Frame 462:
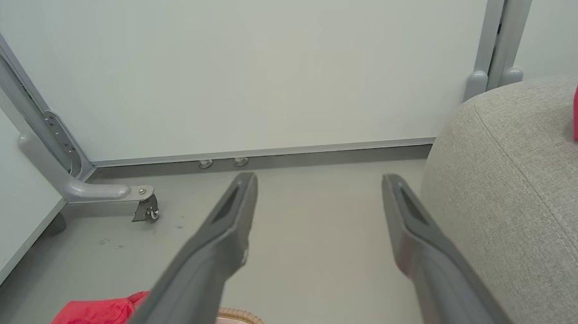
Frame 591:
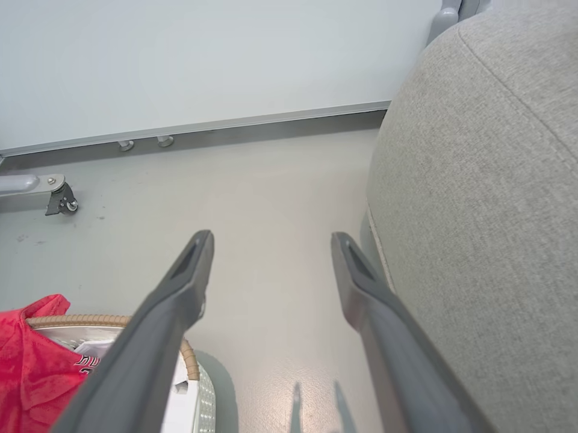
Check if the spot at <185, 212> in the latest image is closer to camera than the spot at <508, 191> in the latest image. No.
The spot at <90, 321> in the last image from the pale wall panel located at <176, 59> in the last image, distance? 443 mm.
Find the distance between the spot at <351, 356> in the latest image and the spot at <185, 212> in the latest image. 386 mm.
